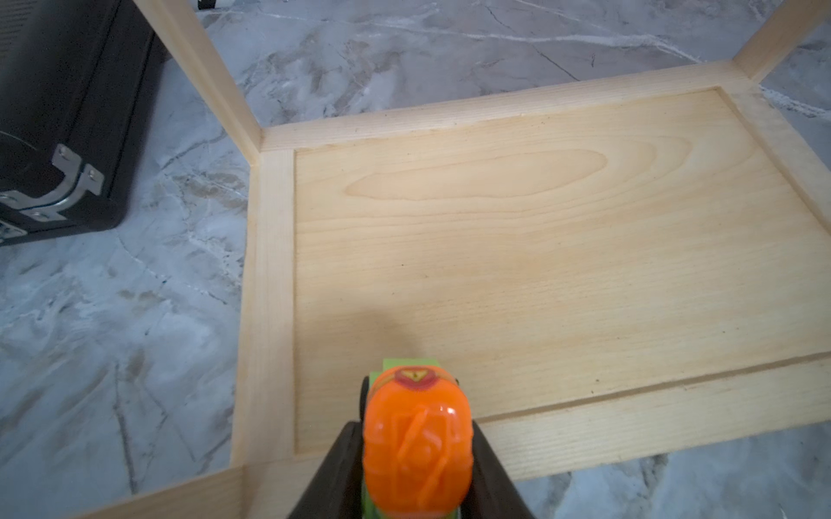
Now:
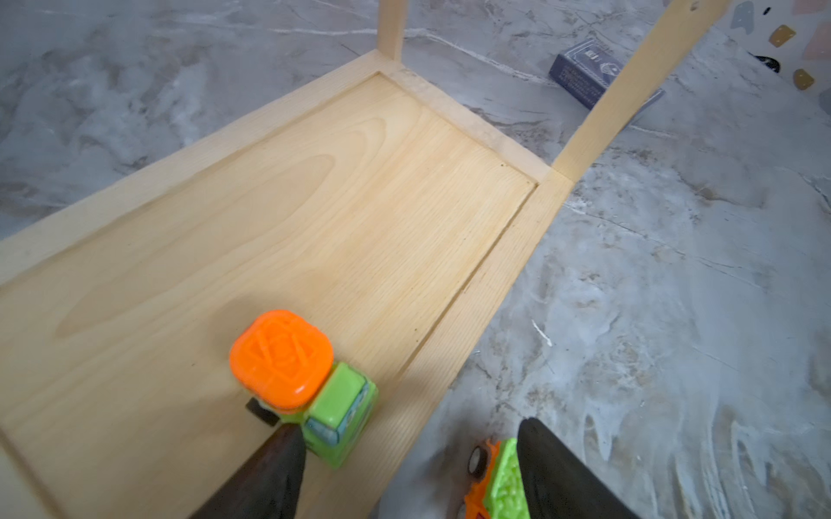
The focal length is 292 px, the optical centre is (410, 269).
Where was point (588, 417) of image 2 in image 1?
out of view
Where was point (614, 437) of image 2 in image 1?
out of view
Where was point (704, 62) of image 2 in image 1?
out of view
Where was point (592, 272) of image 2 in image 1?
out of view
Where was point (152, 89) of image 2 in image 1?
[345, 95]
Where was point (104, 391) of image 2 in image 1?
[267, 421]
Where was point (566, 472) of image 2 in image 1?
on the gripper
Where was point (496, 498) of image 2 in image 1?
out of view
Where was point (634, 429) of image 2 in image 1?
out of view
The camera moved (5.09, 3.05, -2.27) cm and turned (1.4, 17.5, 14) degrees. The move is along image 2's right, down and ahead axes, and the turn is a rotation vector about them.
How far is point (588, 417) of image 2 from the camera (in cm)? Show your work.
Match in image 1: out of view, so can't triangulate
Depth by eye ~ 16.2 cm
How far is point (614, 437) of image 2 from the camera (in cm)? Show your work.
Match in image 1: out of view, so can't triangulate
Depth by eye ~ 16.0 cm
